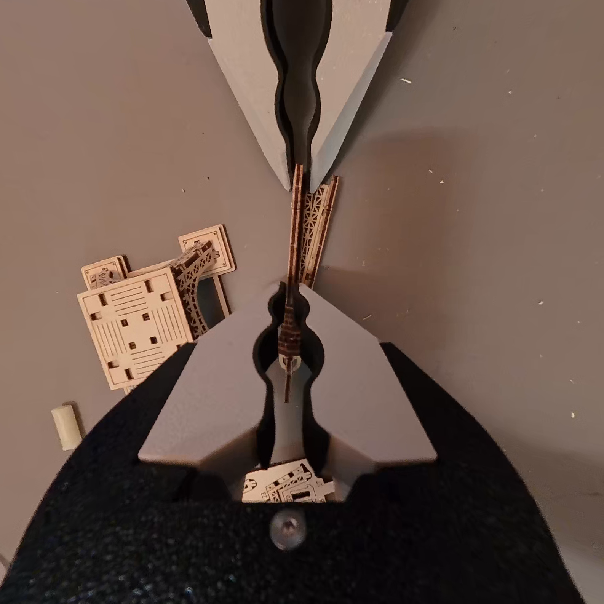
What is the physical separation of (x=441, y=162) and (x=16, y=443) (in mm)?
297

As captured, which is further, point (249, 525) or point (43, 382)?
point (43, 382)

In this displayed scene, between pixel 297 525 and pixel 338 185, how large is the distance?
0.492 ft

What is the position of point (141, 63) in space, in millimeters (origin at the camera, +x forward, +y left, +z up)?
(161, 82, 121)

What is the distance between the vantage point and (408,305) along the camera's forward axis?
0.166m

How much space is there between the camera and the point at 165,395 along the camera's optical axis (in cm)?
7.6

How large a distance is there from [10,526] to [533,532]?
11.48 inches

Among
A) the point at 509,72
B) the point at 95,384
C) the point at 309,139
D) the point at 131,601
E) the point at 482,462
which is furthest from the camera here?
the point at 95,384

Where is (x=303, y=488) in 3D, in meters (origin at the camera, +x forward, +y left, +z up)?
(0.175, -0.001, -0.111)

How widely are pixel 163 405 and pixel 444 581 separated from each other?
0.212ft

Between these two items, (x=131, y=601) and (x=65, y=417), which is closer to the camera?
(x=131, y=601)

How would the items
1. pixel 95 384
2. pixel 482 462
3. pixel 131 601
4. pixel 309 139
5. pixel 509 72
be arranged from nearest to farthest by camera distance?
pixel 131 601 < pixel 482 462 < pixel 309 139 < pixel 509 72 < pixel 95 384

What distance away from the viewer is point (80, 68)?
16.2 centimetres

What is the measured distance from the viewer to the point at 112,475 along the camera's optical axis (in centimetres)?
5.8

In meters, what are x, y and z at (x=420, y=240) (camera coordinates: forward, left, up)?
(0.163, -0.061, 0.031)

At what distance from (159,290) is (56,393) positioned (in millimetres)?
116

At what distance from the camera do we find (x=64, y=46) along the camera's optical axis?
161 millimetres

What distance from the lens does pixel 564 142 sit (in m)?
0.156

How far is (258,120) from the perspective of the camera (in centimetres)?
12.9

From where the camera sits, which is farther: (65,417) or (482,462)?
(65,417)

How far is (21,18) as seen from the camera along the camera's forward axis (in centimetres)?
16.1

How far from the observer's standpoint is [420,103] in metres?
0.158

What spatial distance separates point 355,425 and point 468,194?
0.461ft
